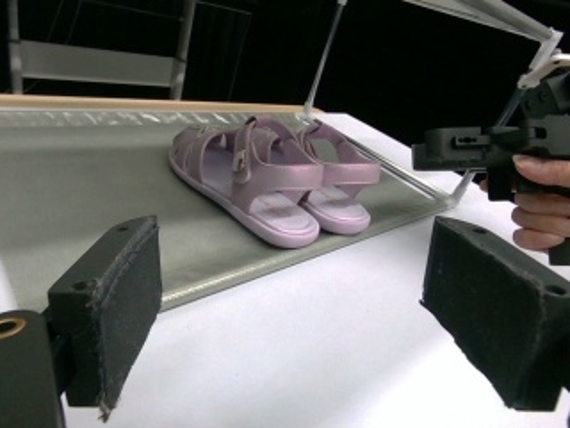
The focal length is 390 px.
Operator: From this vantage point, how far off is the spot at pixel (478, 330)? Tell me briefly.
Robot: Maybe 8.4 centimetres.
Operator: How far is the spot at pixel (118, 407) from where the picture was taken? Answer in a sentence.
Robot: It's about 16.3 centimetres away.
Operator: Ranking the spot at pixel (227, 175) and the spot at pixel (13, 246) by distance from the camera, which comes out farther? Answer in a sentence.
Robot: The spot at pixel (227, 175) is farther.
Operator: How much greater is the camera distance to the spot at pixel (276, 214) than to the spot at pixel (291, 321)? Answer in a sentence.
Robot: My estimate is 5.7 centimetres.
Operator: At what distance from the camera does the spot at pixel (252, 405) appear? Answer in a sentence.
Robot: It's 18.4 centimetres away.
Operator: Next, the distance between the spot at pixel (276, 214) and the spot at pixel (478, 330). Answer in a sentence.
Robot: That's roughly 21.7 centimetres.
Operator: Judging from the image, how far is the spot at pixel (291, 321) from the spot at pixel (252, 405)? Answer in a sentence.
Robot: It's about 6.2 centimetres.
Operator: Taking depth into account, what's the distance between the spot at pixel (118, 407) and the spot at pixel (13, 246)? Answer in a sentence.
Robot: They're about 12.1 centimetres apart.
